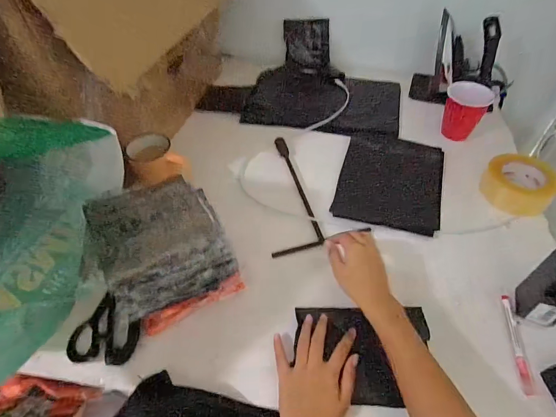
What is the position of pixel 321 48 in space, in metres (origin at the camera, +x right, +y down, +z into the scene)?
(0.129, -0.458, 0.955)

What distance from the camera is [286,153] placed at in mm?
738

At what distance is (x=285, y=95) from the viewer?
2.853 ft

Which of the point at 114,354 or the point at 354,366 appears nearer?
the point at 354,366

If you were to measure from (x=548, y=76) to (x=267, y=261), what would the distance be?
0.942 m

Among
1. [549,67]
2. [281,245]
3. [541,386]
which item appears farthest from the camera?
[549,67]

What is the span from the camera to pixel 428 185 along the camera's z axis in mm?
630

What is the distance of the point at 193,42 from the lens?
77.1cm

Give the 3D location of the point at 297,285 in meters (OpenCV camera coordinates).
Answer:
(0.033, 0.123, 0.539)

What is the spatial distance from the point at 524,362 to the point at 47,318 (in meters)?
0.598

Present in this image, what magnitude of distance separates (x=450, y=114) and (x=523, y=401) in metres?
0.556

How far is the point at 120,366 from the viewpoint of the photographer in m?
0.465

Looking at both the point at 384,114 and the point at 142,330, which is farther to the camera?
the point at 384,114

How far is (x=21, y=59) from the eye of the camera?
463 millimetres

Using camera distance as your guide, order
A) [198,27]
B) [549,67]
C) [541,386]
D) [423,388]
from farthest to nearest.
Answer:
[549,67]
[198,27]
[541,386]
[423,388]

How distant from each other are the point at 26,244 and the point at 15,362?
0.198 m

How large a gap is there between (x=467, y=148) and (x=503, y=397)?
0.504 meters

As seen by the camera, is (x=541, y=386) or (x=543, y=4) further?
(x=543, y=4)

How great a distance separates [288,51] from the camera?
3.226ft

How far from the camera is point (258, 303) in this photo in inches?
20.89

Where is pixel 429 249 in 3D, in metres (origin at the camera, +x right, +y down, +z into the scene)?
(0.264, 0.071, 0.561)

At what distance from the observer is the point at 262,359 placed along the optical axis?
0.471 metres

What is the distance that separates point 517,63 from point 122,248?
3.824 feet
